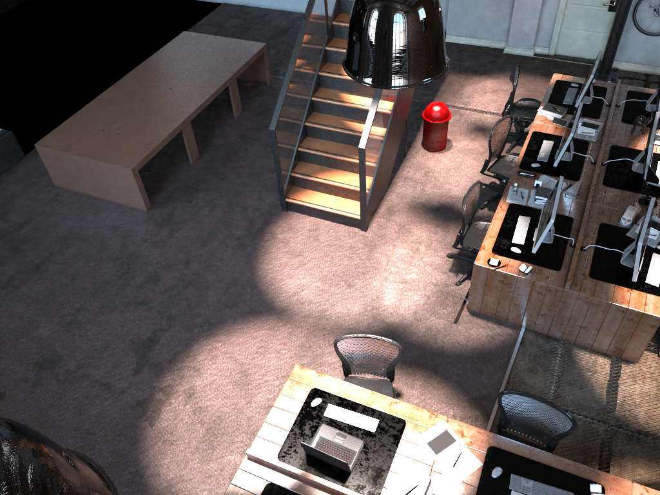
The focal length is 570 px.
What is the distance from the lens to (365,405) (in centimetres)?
471

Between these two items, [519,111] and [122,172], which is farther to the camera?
[519,111]

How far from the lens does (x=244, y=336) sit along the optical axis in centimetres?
620

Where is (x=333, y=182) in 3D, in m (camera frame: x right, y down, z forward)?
(0.05, -0.84, 7.30)

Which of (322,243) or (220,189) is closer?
(322,243)

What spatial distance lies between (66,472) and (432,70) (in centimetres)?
191

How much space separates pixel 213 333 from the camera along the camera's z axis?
20.5 feet

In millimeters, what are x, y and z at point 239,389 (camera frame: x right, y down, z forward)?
(-910, 1428, 5744)

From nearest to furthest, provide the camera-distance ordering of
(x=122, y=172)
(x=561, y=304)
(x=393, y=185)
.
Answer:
(x=561, y=304)
(x=122, y=172)
(x=393, y=185)

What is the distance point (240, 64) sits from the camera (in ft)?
29.7

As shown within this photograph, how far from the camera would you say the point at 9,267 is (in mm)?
7175

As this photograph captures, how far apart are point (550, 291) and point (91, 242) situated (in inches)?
219

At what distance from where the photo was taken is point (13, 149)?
341 inches

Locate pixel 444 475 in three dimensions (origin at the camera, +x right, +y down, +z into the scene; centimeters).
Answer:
(86, 170, 427)

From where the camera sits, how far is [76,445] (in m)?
5.41

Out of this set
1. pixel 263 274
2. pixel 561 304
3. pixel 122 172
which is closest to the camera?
pixel 561 304

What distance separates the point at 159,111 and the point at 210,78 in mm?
1081

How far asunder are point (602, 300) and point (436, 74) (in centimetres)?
389

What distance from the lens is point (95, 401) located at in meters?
5.73

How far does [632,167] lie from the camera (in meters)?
6.60

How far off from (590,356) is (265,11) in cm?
976

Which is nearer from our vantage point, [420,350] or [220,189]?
[420,350]

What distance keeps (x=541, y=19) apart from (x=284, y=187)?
5807mm
